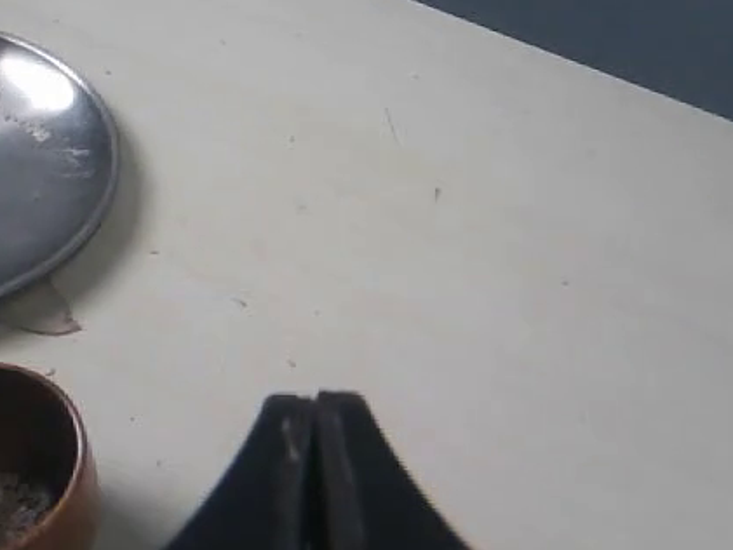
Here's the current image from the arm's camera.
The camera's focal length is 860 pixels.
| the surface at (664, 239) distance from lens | 51.4 cm. |
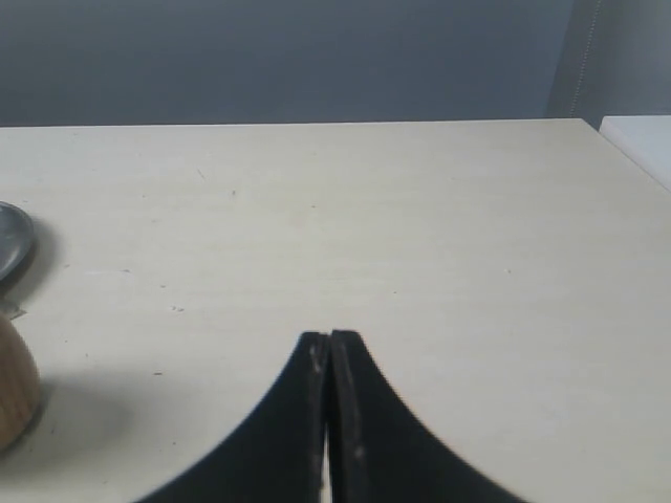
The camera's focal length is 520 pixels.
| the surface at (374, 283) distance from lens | 40.8 cm. |
